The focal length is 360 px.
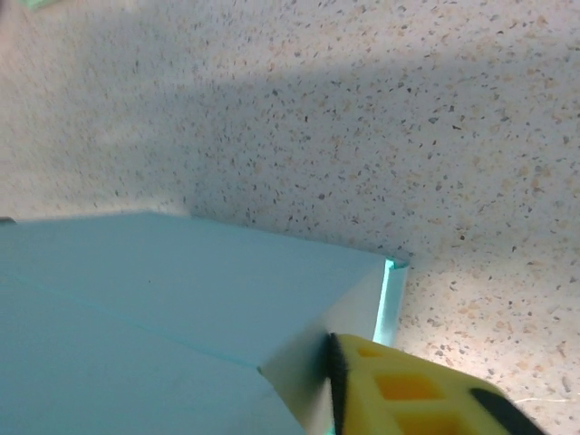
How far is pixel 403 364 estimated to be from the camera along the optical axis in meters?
0.071

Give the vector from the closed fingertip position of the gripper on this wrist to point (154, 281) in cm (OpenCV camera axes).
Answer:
(-4.1, -1.7, 0.9)

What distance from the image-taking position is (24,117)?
35.4cm

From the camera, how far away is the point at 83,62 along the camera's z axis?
0.315 metres

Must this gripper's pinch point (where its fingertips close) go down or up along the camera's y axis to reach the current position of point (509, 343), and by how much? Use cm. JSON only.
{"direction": "down", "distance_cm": 2.1}

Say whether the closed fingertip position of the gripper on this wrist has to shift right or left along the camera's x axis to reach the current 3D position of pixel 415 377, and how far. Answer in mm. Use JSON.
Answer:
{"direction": "right", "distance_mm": 23}

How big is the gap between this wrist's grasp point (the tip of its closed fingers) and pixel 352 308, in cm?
2.9

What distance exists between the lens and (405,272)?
181mm

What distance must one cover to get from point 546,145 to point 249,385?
0.547 feet

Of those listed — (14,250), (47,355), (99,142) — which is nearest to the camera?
(47,355)

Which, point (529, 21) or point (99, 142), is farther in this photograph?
point (99, 142)

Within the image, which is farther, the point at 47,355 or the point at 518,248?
the point at 518,248

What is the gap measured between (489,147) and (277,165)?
4.53 inches

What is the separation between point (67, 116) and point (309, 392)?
1.128 ft

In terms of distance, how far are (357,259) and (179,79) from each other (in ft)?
0.645

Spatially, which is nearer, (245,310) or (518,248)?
(245,310)

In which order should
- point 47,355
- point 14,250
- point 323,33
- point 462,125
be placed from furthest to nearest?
point 323,33 → point 462,125 → point 14,250 → point 47,355

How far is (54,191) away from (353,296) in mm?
320

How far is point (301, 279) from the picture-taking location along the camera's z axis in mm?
116

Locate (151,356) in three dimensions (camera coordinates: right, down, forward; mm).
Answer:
(-26, 25, 66)

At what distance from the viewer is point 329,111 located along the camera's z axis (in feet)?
0.675

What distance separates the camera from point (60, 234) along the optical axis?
0.144 m

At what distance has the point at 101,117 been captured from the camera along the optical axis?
29.9 cm

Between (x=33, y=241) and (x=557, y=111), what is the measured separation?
0.224 metres

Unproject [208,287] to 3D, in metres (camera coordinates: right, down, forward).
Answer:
(-0.023, 0.019, 0.100)

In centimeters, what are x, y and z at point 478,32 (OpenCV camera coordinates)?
(9.2, -9.3, 17.3)

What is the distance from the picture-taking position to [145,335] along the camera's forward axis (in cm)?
7.2
